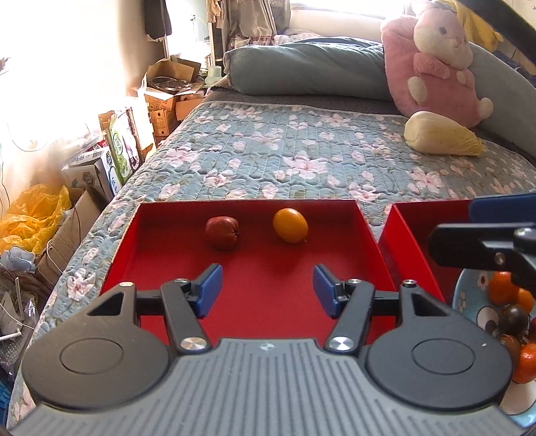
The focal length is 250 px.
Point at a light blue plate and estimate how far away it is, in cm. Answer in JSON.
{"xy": [466, 295], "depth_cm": 17.8}
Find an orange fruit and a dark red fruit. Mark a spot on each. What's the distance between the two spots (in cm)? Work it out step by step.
Orange fruit: at (290, 225), depth ≈ 24.6 cm
Dark red fruit: at (222, 232), depth ≈ 23.5 cm
Gap across the image ≈ 6.5 cm
Depth gap = 24.6 - 23.5 = 1.1 cm
Distance = √(gap across the image² + depth gap²) = √(6.5² + 1.1²) = 6.6 cm
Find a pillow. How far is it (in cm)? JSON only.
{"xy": [302, 67], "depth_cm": 58.9}
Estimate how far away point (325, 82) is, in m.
0.607
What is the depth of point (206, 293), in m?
0.110
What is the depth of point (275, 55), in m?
0.588
